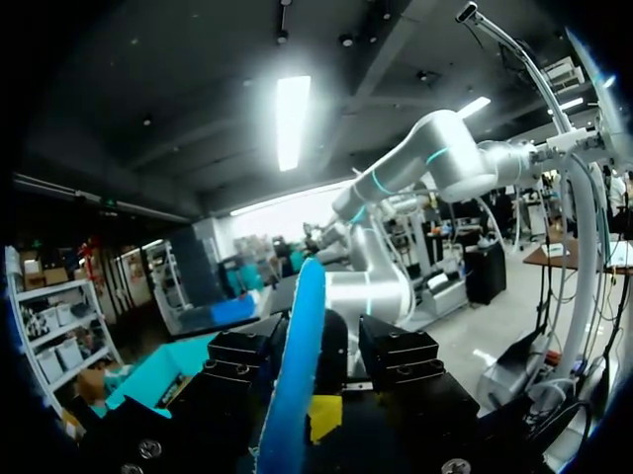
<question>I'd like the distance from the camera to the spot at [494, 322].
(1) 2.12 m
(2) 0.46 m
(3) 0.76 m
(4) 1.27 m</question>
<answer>4</answer>
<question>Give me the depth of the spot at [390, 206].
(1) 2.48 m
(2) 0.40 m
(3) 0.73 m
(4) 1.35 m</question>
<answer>4</answer>
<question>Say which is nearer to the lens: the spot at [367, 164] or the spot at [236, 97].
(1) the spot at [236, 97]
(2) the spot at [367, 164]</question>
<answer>1</answer>
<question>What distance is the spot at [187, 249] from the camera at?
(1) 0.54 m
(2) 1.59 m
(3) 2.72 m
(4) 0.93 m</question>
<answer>2</answer>
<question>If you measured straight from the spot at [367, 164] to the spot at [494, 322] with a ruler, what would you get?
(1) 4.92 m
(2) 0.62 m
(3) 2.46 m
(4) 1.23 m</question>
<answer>1</answer>
